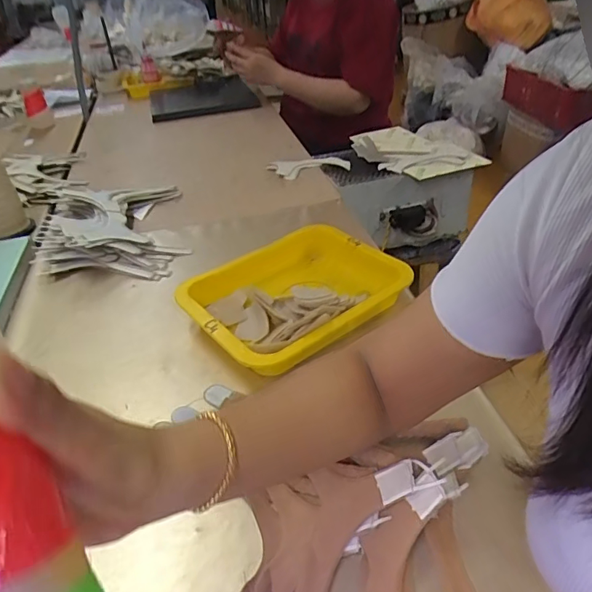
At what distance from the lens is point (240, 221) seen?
82.8 centimetres

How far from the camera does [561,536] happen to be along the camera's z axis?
0.24 metres

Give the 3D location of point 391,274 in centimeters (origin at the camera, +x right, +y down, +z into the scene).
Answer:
(12.3, -2.8, 61.9)

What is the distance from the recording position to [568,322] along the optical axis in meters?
0.24

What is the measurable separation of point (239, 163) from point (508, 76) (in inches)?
82.82

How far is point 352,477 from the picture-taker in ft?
1.31

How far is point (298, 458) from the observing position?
0.33m

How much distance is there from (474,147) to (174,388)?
8.284 ft

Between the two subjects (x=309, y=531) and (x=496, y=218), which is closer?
(x=496, y=218)

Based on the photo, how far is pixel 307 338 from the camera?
0.51 meters

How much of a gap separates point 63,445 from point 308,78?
4.422 ft

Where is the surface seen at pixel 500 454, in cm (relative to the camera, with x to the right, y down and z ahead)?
(17.8, 13.8, 42.1)

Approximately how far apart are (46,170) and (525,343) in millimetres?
1054

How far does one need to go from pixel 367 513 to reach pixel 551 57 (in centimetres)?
247.5

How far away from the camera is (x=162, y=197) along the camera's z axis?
0.90 metres

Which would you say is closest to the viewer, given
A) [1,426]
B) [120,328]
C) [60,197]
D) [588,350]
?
[1,426]

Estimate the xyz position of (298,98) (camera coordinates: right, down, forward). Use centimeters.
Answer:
(0.6, -53.4, 130.7)

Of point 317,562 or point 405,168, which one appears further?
point 405,168

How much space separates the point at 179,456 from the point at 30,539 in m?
0.09

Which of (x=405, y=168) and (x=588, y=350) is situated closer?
(x=588, y=350)

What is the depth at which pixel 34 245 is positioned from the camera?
717 millimetres

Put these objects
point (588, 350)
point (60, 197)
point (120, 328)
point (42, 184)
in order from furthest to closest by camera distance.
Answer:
point (42, 184) → point (60, 197) → point (120, 328) → point (588, 350)

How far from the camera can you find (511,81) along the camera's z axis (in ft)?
8.12
